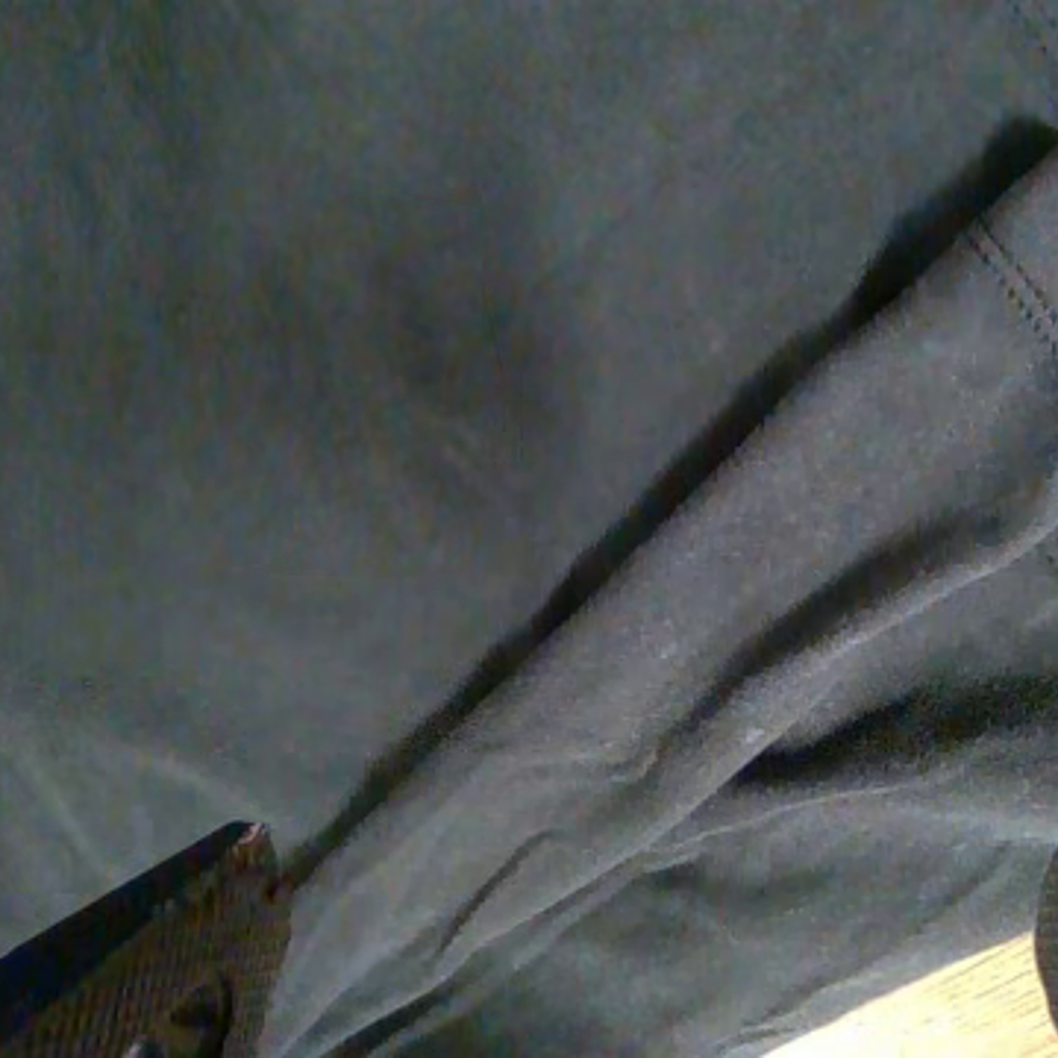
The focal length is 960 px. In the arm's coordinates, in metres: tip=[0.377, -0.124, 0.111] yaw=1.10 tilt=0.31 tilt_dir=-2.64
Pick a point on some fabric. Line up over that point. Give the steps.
Fabric: at (665, 459)
Where the gripper would land: (801, 560)
Error right in the image ≈ -0.031 m
Error up in the image ≈ 0.018 m
Image right, in the arm's axes = (cos(yaw), sin(yaw)) = (cos(1.10), sin(1.10)) = (0.454, 0.891)
Image up, in the arm's axes = (-sin(yaw), cos(yaw)) = (-0.891, 0.454)
Move = error right × image right + error up × image up = -0.031 × (0.454, 0.891) + 0.018 × (-0.891, 0.454) = (-0.030, -0.019) m
Target = tip + move = (0.377, -0.124) + (-0.030, -0.019) = (0.347, -0.143) m
Distance to move = √((-0.030)² + (-0.019)²) = 0.036 m
Lined up already (within 0.02 m)? 0.036 ≥ 0.02, so no
